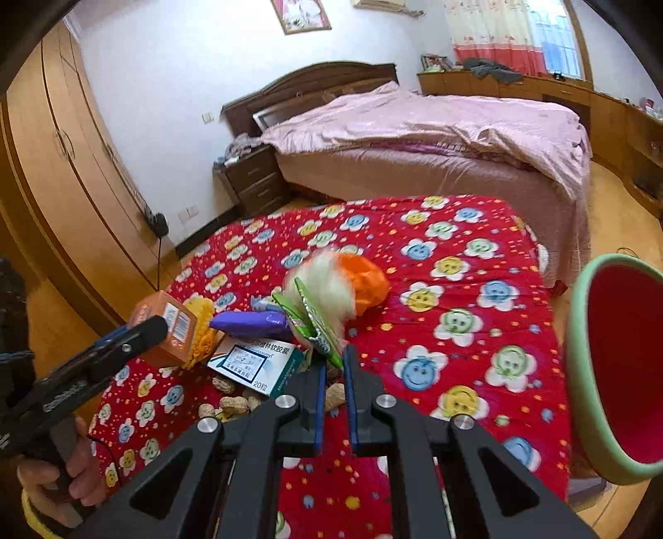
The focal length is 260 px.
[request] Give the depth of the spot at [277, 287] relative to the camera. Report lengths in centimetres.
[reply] around 30.5 centimetres
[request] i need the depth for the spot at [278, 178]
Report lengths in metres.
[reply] around 1.809 metres
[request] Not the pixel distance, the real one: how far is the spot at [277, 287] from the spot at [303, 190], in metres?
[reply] around 1.604 metres
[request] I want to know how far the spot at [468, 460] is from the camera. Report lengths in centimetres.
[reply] around 4.7 centimetres
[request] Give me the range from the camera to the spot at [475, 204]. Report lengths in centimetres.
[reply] around 31.2 centimetres
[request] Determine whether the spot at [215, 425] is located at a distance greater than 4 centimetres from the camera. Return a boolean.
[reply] true
